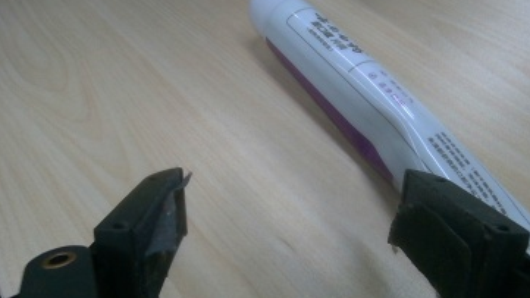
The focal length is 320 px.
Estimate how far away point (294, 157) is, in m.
0.151
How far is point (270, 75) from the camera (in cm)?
17.8
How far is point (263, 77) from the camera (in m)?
0.178
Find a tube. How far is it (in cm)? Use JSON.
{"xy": [400, 138], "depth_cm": 12.4}
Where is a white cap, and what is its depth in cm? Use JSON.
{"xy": [259, 8], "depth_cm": 16.9}
